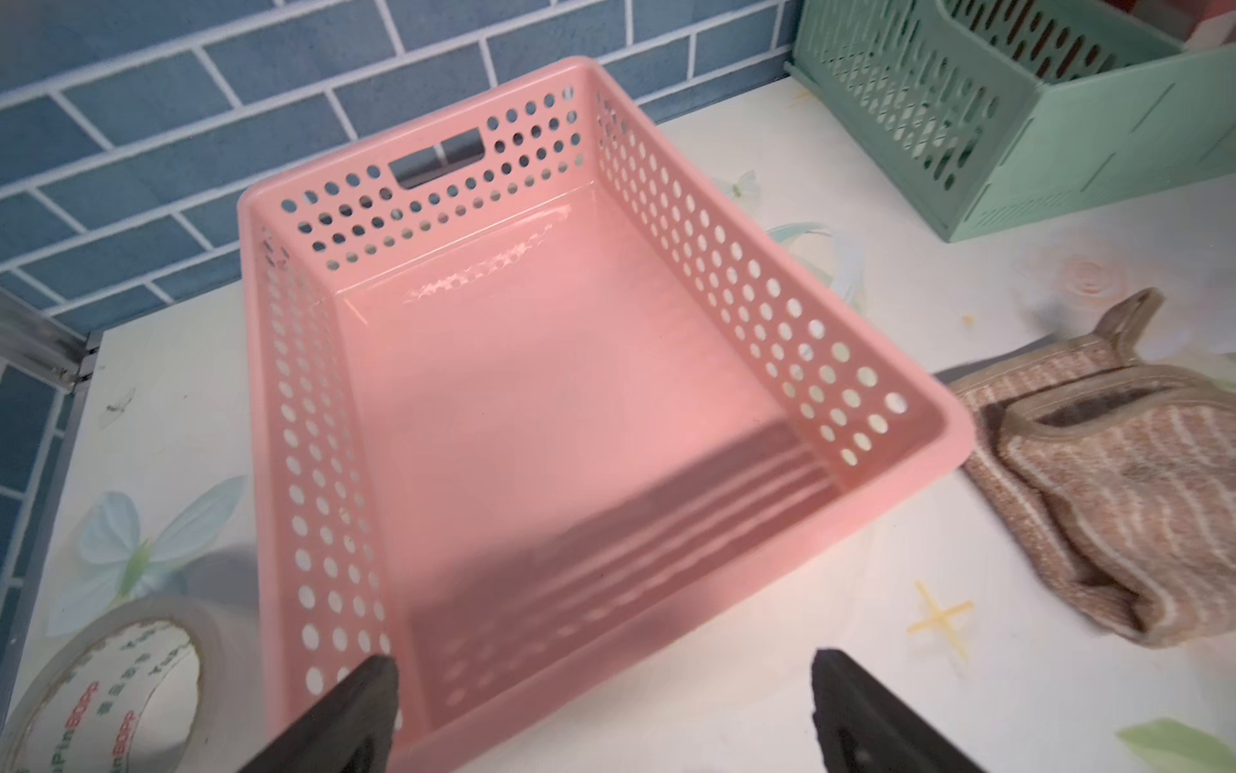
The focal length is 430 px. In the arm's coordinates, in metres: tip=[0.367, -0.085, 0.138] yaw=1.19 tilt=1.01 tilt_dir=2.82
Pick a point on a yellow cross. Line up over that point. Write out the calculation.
Yellow cross: at (937, 621)
Going straight down, the gripper lands at: (622, 655)
Offset right in the image ≈ 0.139 m
Offset up in the image ≈ 0.015 m
Image right, in the arm's axes = (cos(yaw), sin(yaw)) = (cos(1.19), sin(1.19)) = (0.372, 0.928)
Image up, in the arm's axes = (-sin(yaw), cos(yaw)) = (-0.928, 0.372)
Move = offset right × image right + offset up × image up = 0.139 × (0.372, 0.928) + 0.015 × (-0.928, 0.372) = (0.038, 0.135) m
Target = tip + move = (0.367, -0.085) + (0.038, 0.135) = (0.405, 0.050) m
Distance to move = √(0.038² + 0.135²) = 0.140 m
Lined up before moving (within 0.02 m)? 0.140 ≥ 0.02, so no
